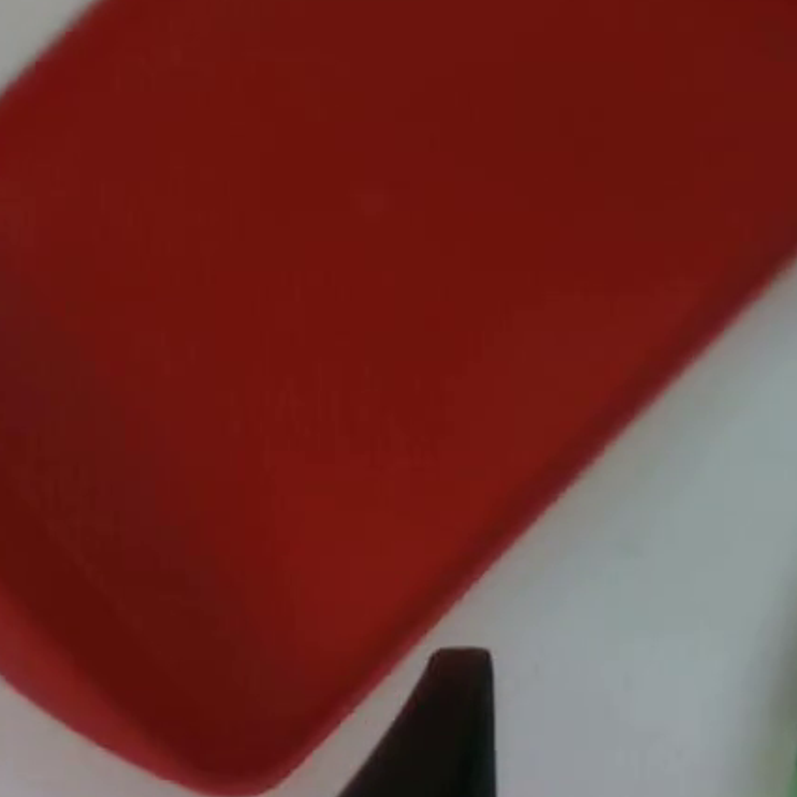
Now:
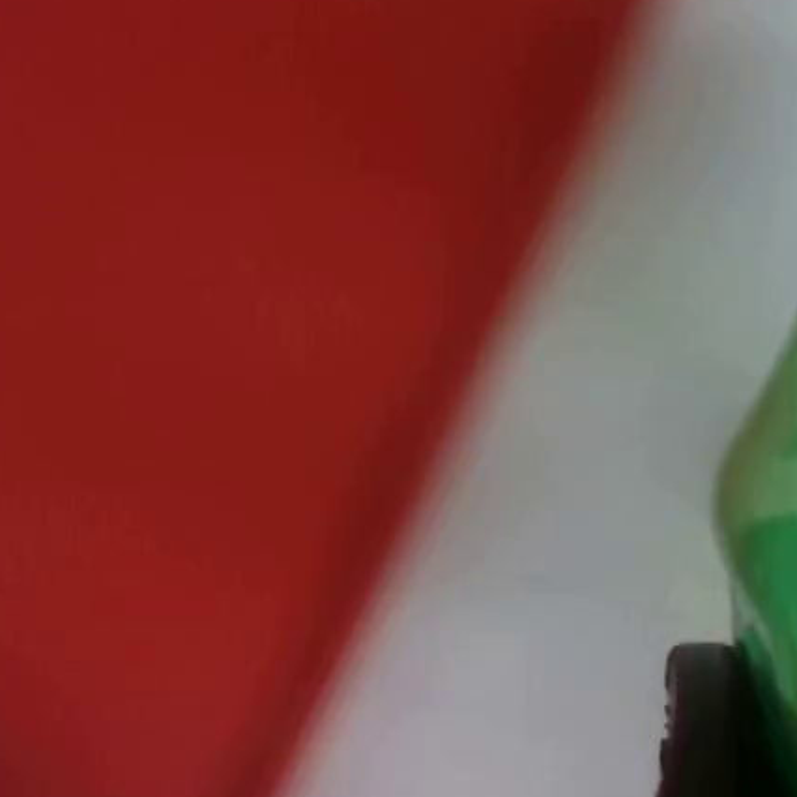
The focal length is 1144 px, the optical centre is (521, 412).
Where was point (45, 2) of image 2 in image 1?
[352, 105]
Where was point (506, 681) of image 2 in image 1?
[549, 583]
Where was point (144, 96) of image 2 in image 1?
[402, 173]
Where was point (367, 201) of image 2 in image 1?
[530, 263]
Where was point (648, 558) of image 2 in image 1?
[660, 515]
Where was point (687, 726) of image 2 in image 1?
on the gripper
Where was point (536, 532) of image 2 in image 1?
[590, 488]
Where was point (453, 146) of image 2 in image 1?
[592, 241]
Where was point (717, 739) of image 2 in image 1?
on the gripper
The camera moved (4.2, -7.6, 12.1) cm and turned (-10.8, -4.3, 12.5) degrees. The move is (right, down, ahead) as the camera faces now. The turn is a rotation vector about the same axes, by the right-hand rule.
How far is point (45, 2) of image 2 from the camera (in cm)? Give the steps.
Match in image 1: (352, 105)
Lens distortion: small
Corrected for the turn = (352, 105) rotated by (10.8, 4.3, -12.5) degrees = (340, -96)
Disparity in x = 340 − 45 = 295 px
Pixels from centre = 340 − 521 = -181 px
Depth = (focal length × move right − pixels from centre × move ahead) / disparity = (1144 × 4.2 − (-181) × 12.1) / 295 = (4804.8 − (-2190.1)) / 295 = 6994.9 / 295 = 23.7 cm
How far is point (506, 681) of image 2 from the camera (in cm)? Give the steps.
Match in image 1: (549, 583)
Lens distortion: small
Corrected for the turn = (549, 583) rotated by (10.8, 4.3, -12.5) degrees = (647, 349)
Disparity in y = 349 − 681 = -332 px
Pixels from centre = 349 − 412 = -63 px
Depth = (focal length × move down − pixels from centre × move ahead) / disparity = (1144 × (-7.6) − (-63) × 12.1) / (-332) = (-8694.4 − (-762.3)) / (-332) = -7932.1 / (-332) = 23.9 cm
